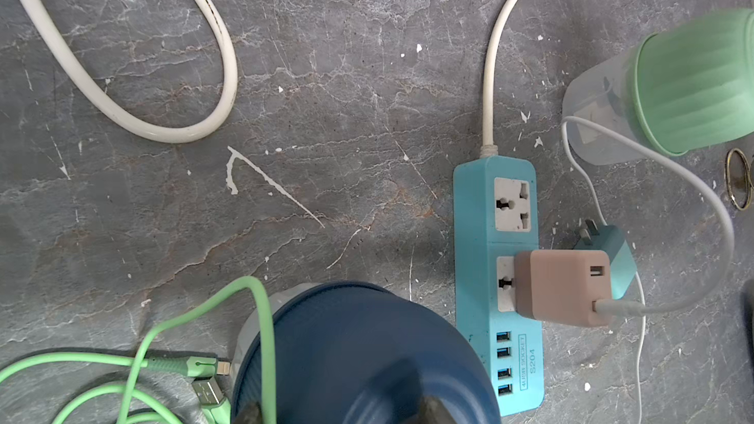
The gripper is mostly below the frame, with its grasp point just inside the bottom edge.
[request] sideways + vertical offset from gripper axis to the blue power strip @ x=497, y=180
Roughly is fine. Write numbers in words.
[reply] Right by ten centimetres / up by one centimetre.
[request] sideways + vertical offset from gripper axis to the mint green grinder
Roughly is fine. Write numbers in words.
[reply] Right by twenty-three centimetres / up by six centimetres.
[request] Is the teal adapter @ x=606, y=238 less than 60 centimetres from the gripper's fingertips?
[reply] Yes.
